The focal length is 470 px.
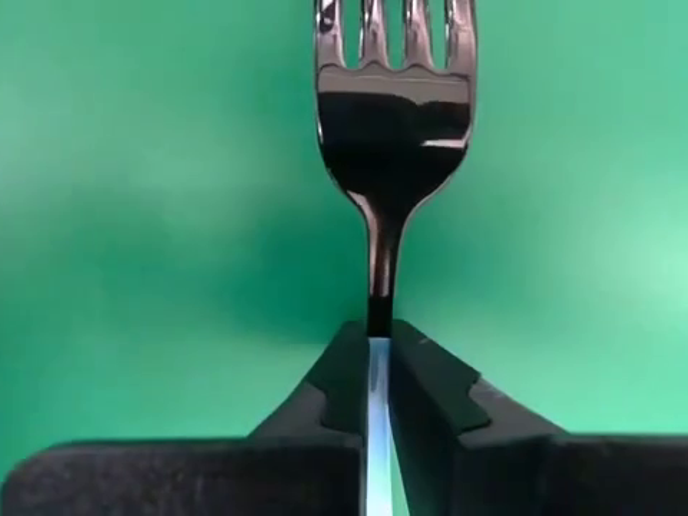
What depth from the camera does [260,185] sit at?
9.7 centimetres

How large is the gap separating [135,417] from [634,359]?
0.406ft

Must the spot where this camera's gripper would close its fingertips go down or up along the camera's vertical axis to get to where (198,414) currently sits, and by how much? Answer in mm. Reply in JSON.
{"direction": "down", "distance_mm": 19}

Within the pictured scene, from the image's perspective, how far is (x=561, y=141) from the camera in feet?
0.333

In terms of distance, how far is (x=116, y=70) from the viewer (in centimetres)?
8.8

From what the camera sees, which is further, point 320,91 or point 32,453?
point 32,453

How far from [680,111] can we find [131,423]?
0.469 feet

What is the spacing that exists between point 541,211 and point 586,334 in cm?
3.4

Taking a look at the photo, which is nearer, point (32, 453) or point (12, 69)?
point (12, 69)

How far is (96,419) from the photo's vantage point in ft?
0.351

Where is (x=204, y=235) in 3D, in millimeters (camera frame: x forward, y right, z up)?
(98, -30, 5)

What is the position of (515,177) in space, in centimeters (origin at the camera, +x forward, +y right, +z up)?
(10.3, 3.7, 1.8)

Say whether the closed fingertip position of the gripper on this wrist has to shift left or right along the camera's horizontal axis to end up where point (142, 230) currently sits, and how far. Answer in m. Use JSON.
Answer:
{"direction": "left", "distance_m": 0.049}

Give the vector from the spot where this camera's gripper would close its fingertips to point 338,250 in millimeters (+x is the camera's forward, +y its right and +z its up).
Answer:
(-7, -7, 21)

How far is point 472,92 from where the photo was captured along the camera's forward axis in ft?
0.297

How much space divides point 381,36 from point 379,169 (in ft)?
0.082

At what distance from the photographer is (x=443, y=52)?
0.092 metres

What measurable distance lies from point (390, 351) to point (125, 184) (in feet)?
0.208

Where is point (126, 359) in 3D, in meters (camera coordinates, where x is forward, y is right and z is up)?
(0.104, -0.050, -0.023)

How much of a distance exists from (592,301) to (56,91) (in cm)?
12.6

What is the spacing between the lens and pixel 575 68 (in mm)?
98

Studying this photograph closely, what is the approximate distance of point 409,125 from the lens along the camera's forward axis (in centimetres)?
8.9

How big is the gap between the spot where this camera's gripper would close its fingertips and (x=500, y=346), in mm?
32

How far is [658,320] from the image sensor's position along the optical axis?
116 millimetres
